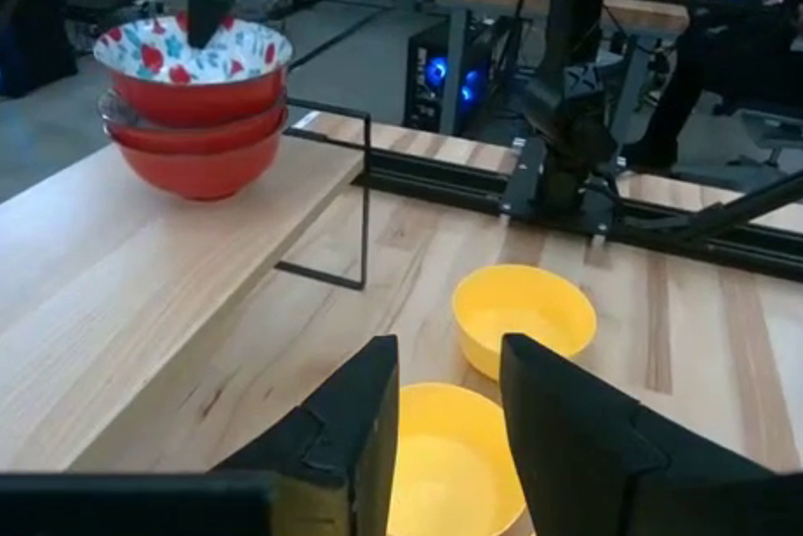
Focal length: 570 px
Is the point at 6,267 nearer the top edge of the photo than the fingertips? Yes
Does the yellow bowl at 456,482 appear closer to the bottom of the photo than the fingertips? Yes
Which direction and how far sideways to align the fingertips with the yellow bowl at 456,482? Right: 25 mm
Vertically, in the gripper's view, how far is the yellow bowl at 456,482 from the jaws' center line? Down: 217 mm
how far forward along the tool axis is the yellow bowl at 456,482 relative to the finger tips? Approximately 215 mm
